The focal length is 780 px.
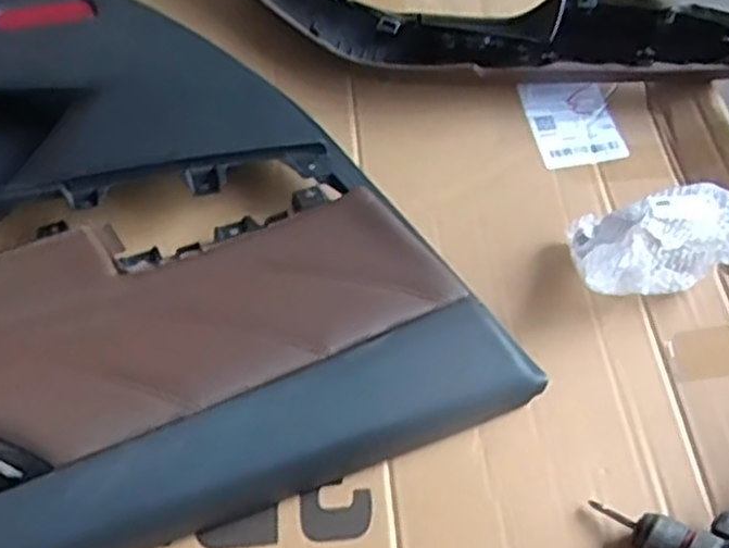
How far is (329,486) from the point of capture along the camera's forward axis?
2.131 ft

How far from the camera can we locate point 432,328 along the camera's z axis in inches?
26.73

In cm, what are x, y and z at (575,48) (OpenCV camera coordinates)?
(24.3, -25.9, 89.3)

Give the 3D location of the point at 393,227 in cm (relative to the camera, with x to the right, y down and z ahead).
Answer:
(2.9, -4.4, 75.0)

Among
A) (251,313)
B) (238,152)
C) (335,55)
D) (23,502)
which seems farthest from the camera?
(335,55)

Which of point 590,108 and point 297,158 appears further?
point 590,108

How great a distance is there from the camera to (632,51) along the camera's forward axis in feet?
2.90

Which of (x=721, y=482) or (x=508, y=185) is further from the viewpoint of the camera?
(x=508, y=185)

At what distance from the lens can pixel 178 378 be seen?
0.67 meters

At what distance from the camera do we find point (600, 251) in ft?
2.37

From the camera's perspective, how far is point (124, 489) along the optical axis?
61.8 centimetres

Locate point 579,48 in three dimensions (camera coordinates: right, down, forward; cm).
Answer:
(24.8, -25.9, 89.3)

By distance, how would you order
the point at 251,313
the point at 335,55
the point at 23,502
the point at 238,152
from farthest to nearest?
1. the point at 335,55
2. the point at 238,152
3. the point at 251,313
4. the point at 23,502

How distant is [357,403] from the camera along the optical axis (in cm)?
65.2

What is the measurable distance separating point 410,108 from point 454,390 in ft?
1.19

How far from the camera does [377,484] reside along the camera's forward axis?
0.65 meters

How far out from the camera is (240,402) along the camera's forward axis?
0.64 m

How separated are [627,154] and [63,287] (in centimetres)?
61.2

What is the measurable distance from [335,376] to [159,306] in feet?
0.61

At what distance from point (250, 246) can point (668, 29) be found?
1.714 ft

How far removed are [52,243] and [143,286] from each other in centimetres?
10.0

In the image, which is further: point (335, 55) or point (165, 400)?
point (335, 55)

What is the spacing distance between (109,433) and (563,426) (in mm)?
378
